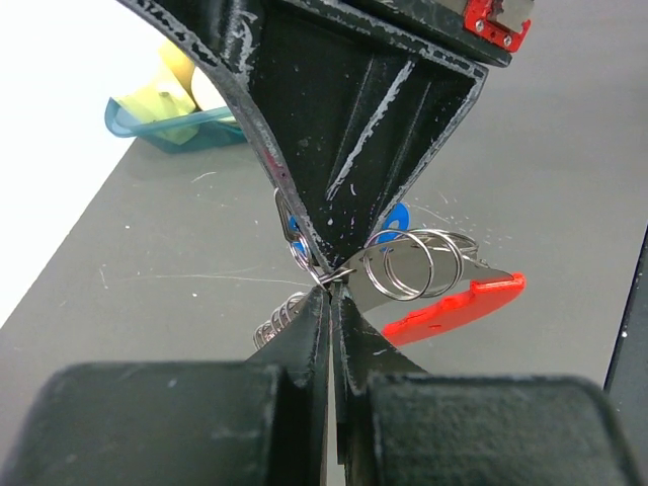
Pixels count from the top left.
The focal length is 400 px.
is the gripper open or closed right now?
closed, pinching some wire
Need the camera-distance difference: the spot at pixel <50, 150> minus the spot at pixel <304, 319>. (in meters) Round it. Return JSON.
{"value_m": 0.49}
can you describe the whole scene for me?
a worn black gripper is holding thin silver wire that curls into loops, with a flat metal piece, a bright red part and some blue bits around it. behind it is a scratched grey surface with a teal basket holding yellow and pale items near the top left. past the edge of the surface on the left it's bright white.
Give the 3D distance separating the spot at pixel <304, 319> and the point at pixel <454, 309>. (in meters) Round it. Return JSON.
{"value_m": 0.08}
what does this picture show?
a black gripper pinching a bundle of thin coiled silver wire with red and blue parts near it, above a scuffed grey surface.
